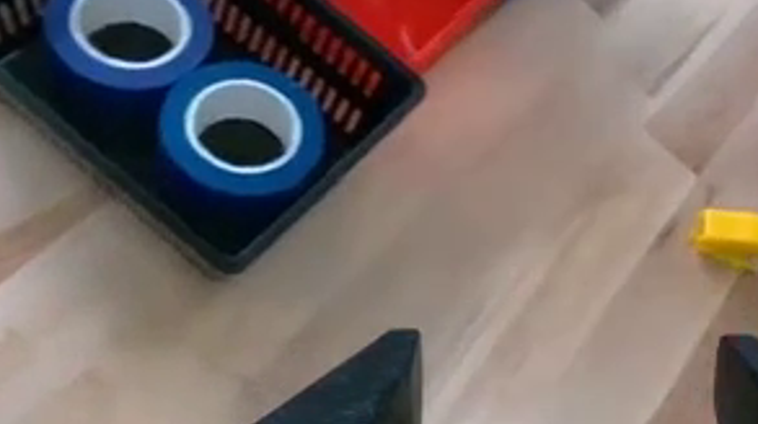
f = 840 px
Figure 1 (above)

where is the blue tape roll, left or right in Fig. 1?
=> left
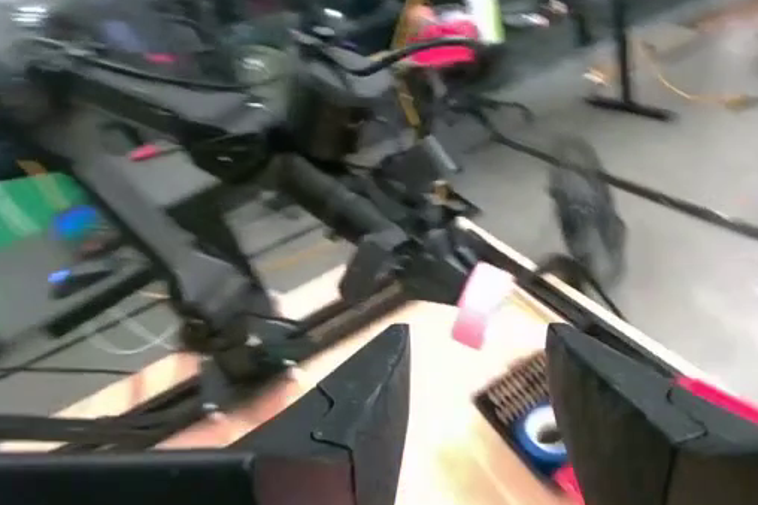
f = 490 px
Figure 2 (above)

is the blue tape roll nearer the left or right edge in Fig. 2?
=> right
